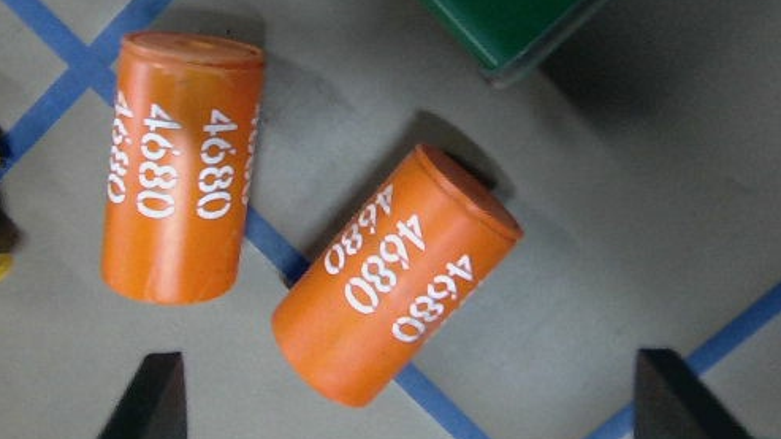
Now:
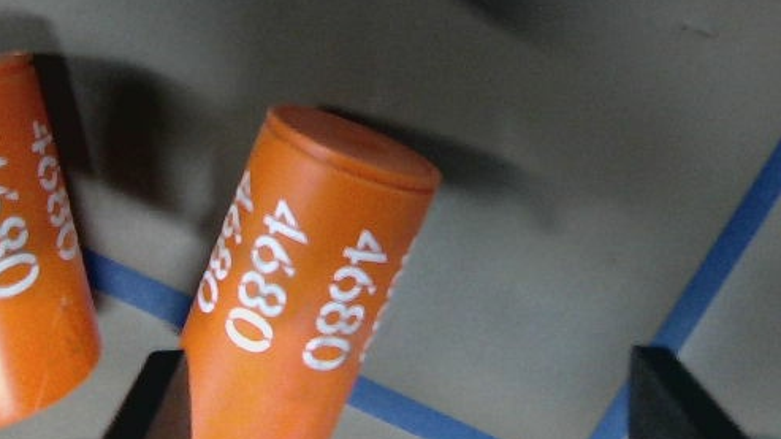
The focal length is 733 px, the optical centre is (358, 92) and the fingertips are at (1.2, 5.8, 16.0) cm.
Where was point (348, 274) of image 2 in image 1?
[443, 280]
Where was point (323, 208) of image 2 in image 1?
[443, 230]
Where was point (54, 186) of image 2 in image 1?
[253, 151]
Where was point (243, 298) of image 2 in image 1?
[364, 273]
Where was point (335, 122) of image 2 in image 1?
[457, 168]
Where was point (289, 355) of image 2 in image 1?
[383, 322]
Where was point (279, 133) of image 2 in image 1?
[423, 166]
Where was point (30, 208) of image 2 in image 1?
[238, 163]
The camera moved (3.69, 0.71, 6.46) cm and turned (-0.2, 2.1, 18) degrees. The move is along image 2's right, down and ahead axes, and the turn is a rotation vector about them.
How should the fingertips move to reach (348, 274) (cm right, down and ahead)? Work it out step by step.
Match in image 1: (443, 280)
Lens distortion: small
With the camera's turn undone = (443, 280) rotated by (0.2, -2.1, -18) degrees = (469, 245)
Shift in x = 469 − 348 = 121 px
Pixels from centre = 469 − 358 = 111 px
Depth = (focal length × move right − pixels from centre × move ahead) ÷ shift = (733 × 3.69 − 111 × 6.46) ÷ 121 = (2704.77 − 717.06) ÷ 121 = 1987.71 ÷ 121 = 16.4 cm
Right of the camera = (x − centre x) × depth ÷ focal length = (348 − 358) × 16.4 ÷ 733 = -0.2 cm
Down from the camera = (y − centre y) × depth ÷ focal length = (274 − 92) × 16.4 ÷ 733 = 4.1 cm
Offset = (right, down, depth) − fingertips = (-0.2, 4.1, 16.4) − (1.2, 5.8, 16.0) = (-1.4, -1.7, 0.4) cm
Between the fingers? maybe
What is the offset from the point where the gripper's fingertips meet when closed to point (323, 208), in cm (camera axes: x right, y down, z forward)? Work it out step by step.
Match in image 1: (443, 230)
Lens distortion: small
With the camera's turn undone = (443, 230) rotated by (0.2, -2.1, -18) degrees = (454, 198)
Shift in x = 454 − 323 = 131 px
Pixels from centre = 454 − 358 = 96 px
Depth = (focal length × move right − pixels from centre × move ahead) ÷ shift = (733 × 3.69 − 96 × 6.46) ÷ 131 = (2704.77 − 620.16) ÷ 131 = 2084.61 ÷ 131 = 15.9 cm
Right of the camera = (x − centre x) × depth ÷ focal length = (323 − 358) × 15.9 ÷ 733 = -0.8 cm
Down from the camera = (y − centre y) × depth ÷ focal length = (208 − 92) × 15.9 ÷ 733 = 2.5 cm
Offset = (right, down, depth) − fingertips = (-0.8, 2.5, 15.9) − (1.2, 5.8, 16.0) = (-2.0, -3.3, -0.1) cm
Between the fingers? no
